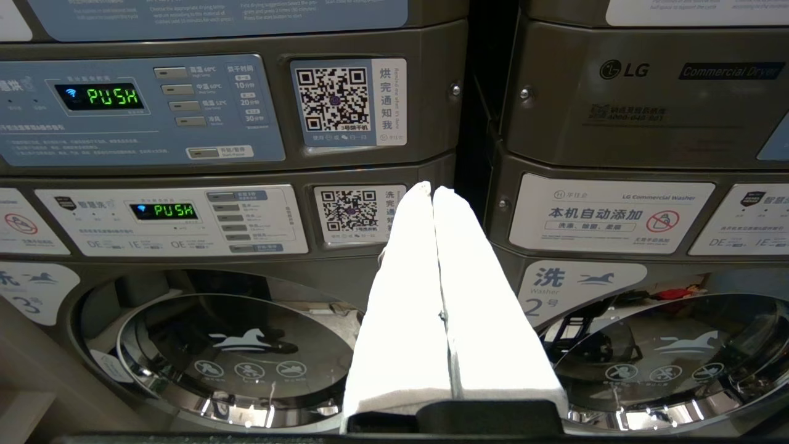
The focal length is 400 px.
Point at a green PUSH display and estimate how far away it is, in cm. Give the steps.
Position in the image: (111, 96)
Endpoints: (61, 98), (138, 95)
Span in the image = sqrt((138 - 61)^2 + (98 - 95)^2) = 77 px
True span ≈ 7.1 cm
Depth = focal length * true span / span in the image = 400 * 7.1 / 77 = 36.9 cm
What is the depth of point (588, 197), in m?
0.443
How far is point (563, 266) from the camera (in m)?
0.522
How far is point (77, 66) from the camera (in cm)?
34.1
